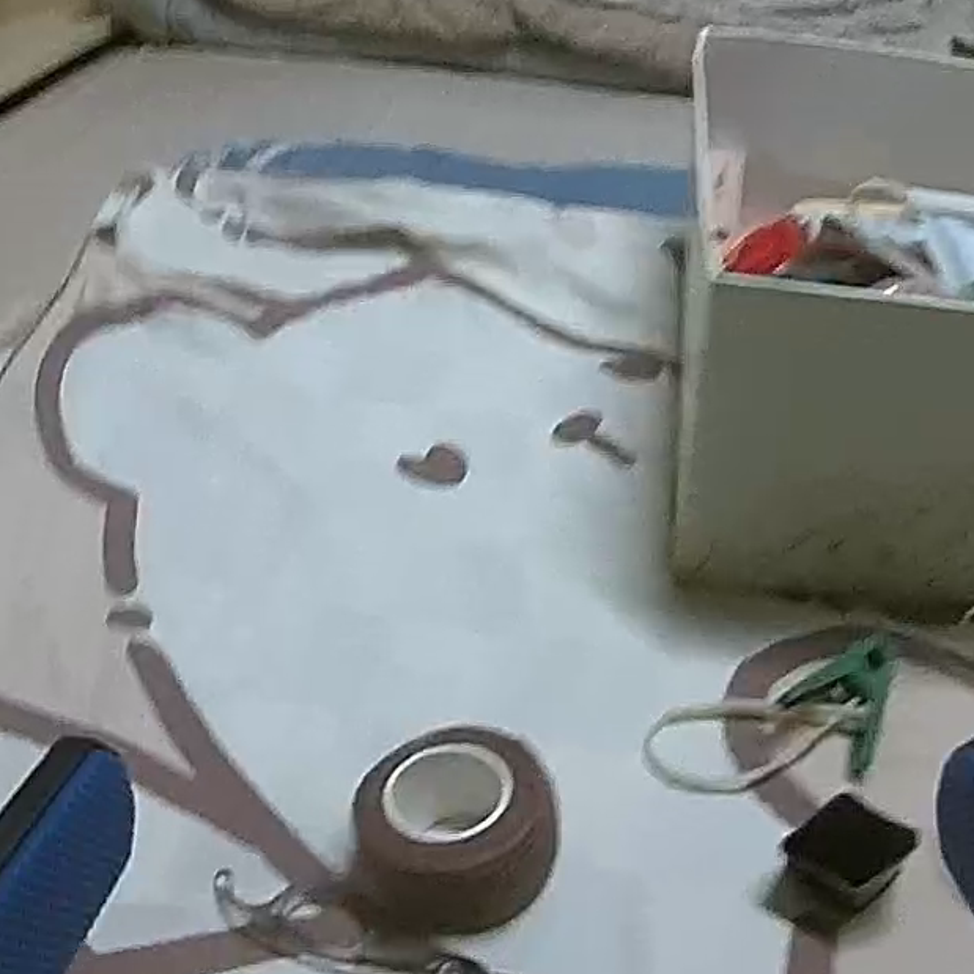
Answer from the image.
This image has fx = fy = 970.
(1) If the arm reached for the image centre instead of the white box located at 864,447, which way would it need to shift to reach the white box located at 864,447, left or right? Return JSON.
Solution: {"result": "right"}
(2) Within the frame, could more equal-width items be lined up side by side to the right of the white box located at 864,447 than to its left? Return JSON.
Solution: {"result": "no"}
